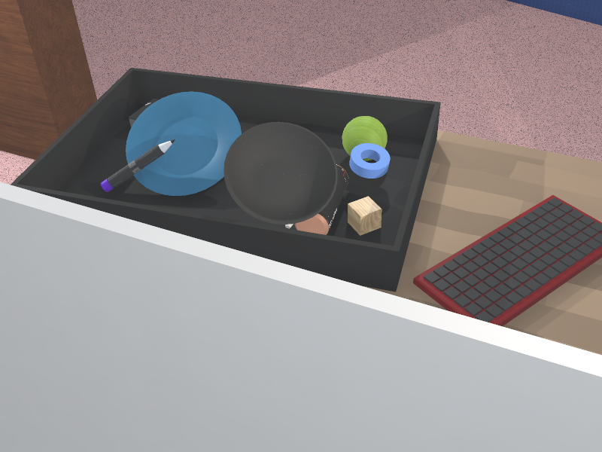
Which one is closer to the lens, the marker seen at (x=135, y=166) or the keyboard seen at (x=515, y=263), in this image?
keyboard

Find the distance between the cube seen at (x=364, y=215) and the camera. Use meters. Number only.
1.014

What's the difference between how far the point at (x=138, y=105) is and how far the plate seen at (x=192, y=147) is from the camera, in meters? Number only.
0.214

Identify the one closer to the camera: the point at (x=146, y=427) or the point at (x=126, y=232).
point at (x=126, y=232)

For this image, determine the depth of the point at (x=83, y=153). Use meters. Number only.
1.208

i need the depth for the point at (x=578, y=209)
Use meters. Number only.
1.049

In this picture, how far from the camera is the point at (x=486, y=138), in meters? Number only.
2.478

I'm checking: the point at (x=200, y=130) further than 0.8 metres from the camera? Answer yes or no.
Yes

